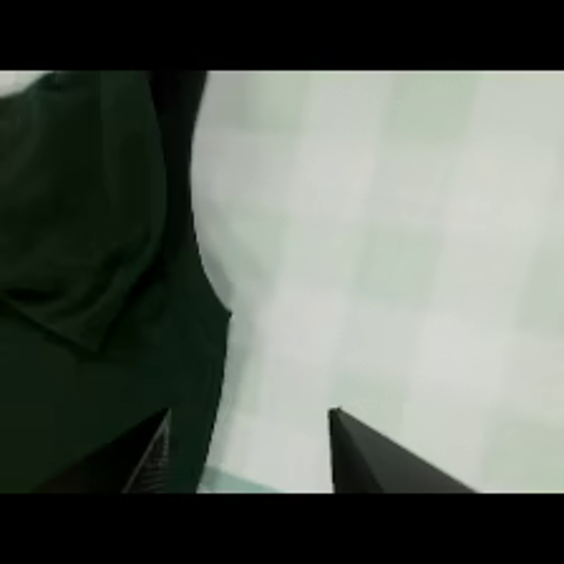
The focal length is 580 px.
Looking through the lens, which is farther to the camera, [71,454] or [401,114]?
[71,454]

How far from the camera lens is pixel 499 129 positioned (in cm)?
26.2

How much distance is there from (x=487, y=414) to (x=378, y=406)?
0.05m

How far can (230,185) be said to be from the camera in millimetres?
317

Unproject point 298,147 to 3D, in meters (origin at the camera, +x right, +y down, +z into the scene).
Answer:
(0.028, -0.087, 0.300)

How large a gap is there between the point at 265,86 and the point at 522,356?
18.5 centimetres

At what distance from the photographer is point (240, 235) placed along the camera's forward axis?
12.50 inches

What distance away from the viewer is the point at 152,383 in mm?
342

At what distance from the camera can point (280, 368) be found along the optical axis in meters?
0.32

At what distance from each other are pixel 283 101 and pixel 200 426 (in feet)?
0.61

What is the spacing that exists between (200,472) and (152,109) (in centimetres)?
20.9

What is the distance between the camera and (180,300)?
0.33m

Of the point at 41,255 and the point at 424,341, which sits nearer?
the point at 424,341

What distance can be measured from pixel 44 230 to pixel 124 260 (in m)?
0.06

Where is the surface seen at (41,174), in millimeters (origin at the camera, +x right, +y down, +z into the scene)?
(-123, -84, 349)

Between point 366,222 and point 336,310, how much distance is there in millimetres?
47

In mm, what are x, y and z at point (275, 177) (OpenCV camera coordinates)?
(16, -73, 306)

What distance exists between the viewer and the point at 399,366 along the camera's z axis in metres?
0.29

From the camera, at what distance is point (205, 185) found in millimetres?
323

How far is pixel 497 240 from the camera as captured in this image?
266mm

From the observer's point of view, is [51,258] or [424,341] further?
[51,258]
